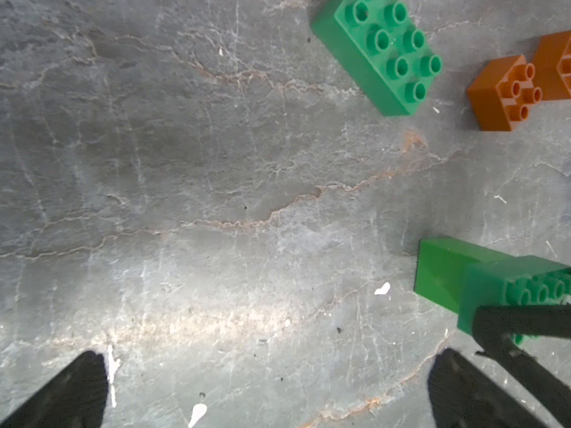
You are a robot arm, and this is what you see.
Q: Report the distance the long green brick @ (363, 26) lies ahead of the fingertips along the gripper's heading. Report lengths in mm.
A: 102 millimeters
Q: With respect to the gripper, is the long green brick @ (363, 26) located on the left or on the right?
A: Right
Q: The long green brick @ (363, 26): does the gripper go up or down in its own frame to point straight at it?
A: Up
